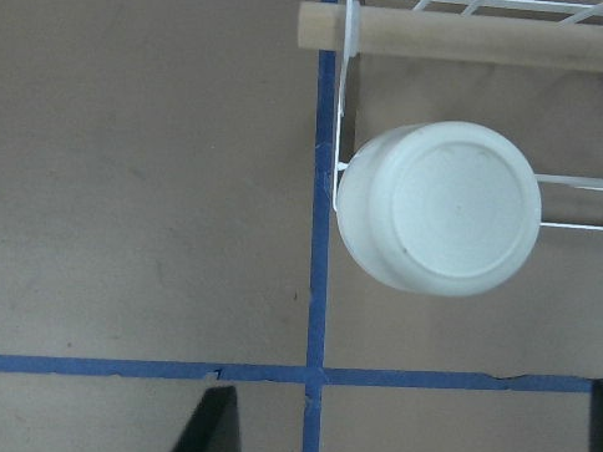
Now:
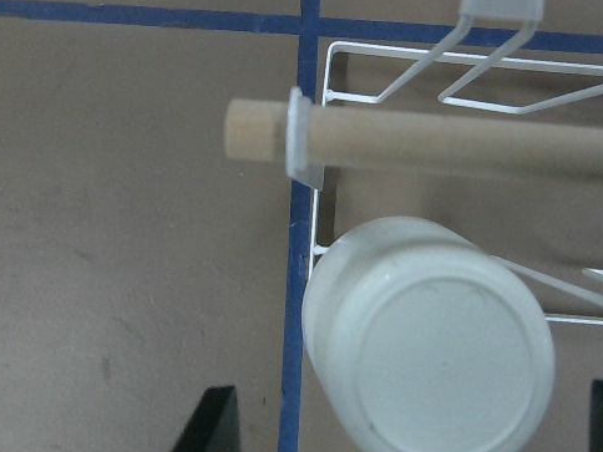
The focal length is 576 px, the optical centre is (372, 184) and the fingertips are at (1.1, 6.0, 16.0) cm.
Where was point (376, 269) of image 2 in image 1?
[407, 137]
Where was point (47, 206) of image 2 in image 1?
[103, 130]
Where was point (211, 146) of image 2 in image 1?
[246, 77]
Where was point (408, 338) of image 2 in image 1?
[431, 187]
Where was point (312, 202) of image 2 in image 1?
[335, 126]
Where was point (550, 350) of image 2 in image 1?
[537, 198]
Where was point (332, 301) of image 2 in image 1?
[369, 170]
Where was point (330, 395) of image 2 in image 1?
[373, 230]
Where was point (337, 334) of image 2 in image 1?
[378, 182]
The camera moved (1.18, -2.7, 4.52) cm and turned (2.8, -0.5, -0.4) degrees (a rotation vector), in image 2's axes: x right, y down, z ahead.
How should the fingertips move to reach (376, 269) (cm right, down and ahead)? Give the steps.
Match in image 1: (407, 137)
Lens distortion: small
Corrected for the turn = (407, 137) rotated by (-2.8, 0.5, 0.4) degrees = (412, 165)
Parallax in y = 165 − 269 = -104 px
Pixels from centre = 165 − 184 = -19 px
Depth = (focal length × move down − pixels from centre × move ahead) ÷ parallax = (576 × (-2.7) − (-19) × 4.52) ÷ (-104) = (-1555.2 − (-85.88)) ÷ (-104) = -1469.32 ÷ (-104) = 14.1 cm
Right of the camera = (x − centre x) × depth ÷ focal length = (376 − 372) × 14.1 ÷ 576 = 0.1 cm
Down from the camera = (y − centre y) × depth ÷ focal length = (269 − 184) × 14.1 ÷ 576 = 2.1 cm
Offset = (right, down, depth) − fingertips = (0.1, 2.1, 14.1) − (1.1, 6.0, 16.0) = (-1.0, -3.9, -1.9) cm
If I closed now, would that point be between the fingertips? no
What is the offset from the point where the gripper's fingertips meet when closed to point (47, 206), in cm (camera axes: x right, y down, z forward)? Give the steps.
Match in image 1: (103, 130)
Lens distortion: small
Corrected for the turn = (103, 130) rotated by (-2.8, 0.5, 0.4) degrees = (110, 157)
Parallax in x = 110 − 47 = 63 px
Pixels from centre = 110 − 372 = -262 px
Depth = (focal length × move right − pixels from centre × move ahead) ÷ parallax = (576 × 1.18 − (-262) × 4.52) ÷ 63 = (679.68 − (-1184.24)) ÷ 63 = 1863.92 ÷ 63 = 29.6 cm
Right of the camera = (x − centre x) × depth ÷ focal length = (47 − 372) × 29.6 ÷ 576 = -16.7 cm
Down from the camera = (y − centre y) × depth ÷ focal length = (206 − 184) × 29.6 ÷ 576 = 1.1 cm
Offset = (right, down, depth) − fingertips = (-16.7, 1.1, 29.6) − (1.1, 6.0, 16.0) = (-17.8, -4.9, 13.6) cm
If I closed now, would that point be between the fingertips? no
